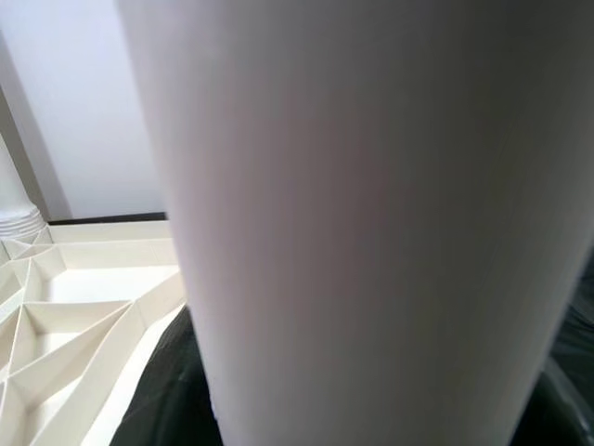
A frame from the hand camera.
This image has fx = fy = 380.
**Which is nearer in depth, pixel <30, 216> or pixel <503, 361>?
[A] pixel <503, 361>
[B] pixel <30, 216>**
[A] pixel <503, 361>

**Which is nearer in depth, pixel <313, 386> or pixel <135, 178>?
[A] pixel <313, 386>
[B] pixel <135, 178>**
[A] pixel <313, 386>

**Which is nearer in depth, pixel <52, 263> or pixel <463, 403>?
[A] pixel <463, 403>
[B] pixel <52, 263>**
[A] pixel <463, 403>

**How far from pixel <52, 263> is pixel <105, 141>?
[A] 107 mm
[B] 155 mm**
[B] 155 mm

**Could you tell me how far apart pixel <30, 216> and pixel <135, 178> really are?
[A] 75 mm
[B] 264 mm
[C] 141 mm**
[C] 141 mm

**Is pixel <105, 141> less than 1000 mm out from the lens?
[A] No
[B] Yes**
[B] Yes

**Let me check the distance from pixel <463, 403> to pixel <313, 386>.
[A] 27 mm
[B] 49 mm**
[A] 27 mm

